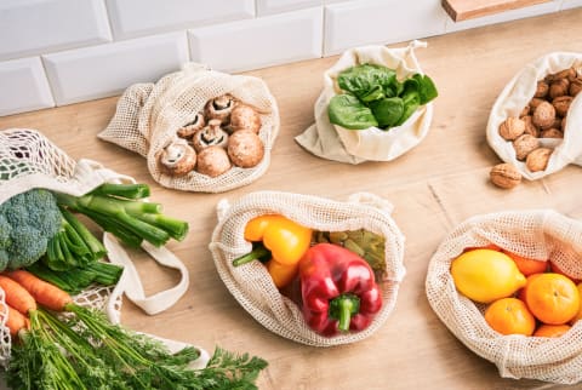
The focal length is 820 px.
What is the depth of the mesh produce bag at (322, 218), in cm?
122.6
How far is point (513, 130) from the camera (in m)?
1.430
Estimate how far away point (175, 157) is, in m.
1.367
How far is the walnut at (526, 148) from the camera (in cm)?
142.1
